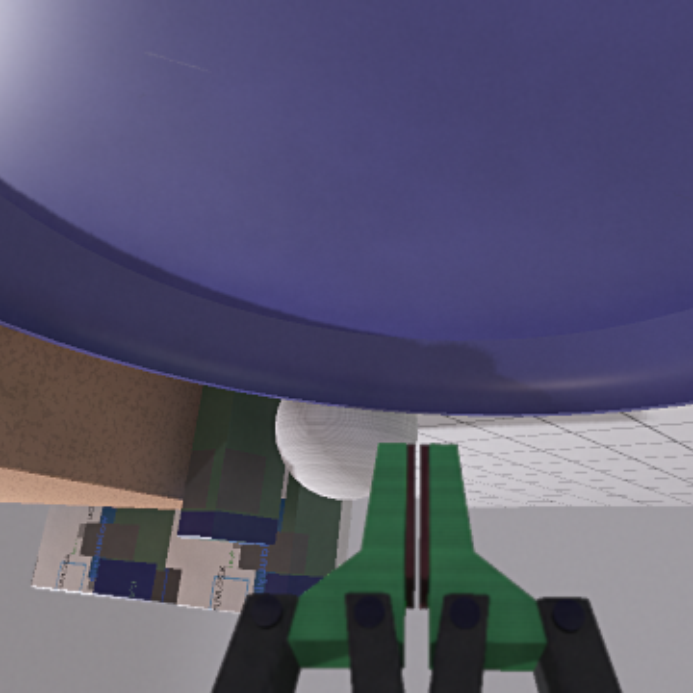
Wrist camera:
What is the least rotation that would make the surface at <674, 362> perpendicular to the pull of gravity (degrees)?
49 degrees
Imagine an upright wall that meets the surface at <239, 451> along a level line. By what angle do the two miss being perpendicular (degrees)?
90 degrees
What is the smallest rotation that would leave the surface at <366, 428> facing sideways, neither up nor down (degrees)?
11 degrees
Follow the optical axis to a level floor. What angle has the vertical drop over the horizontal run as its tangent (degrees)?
18 degrees
